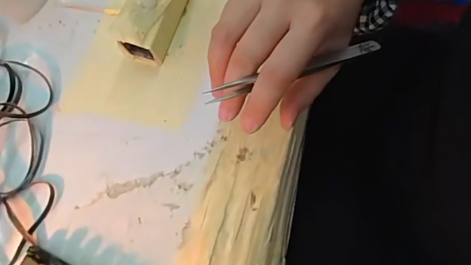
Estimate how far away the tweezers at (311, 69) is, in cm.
24.3
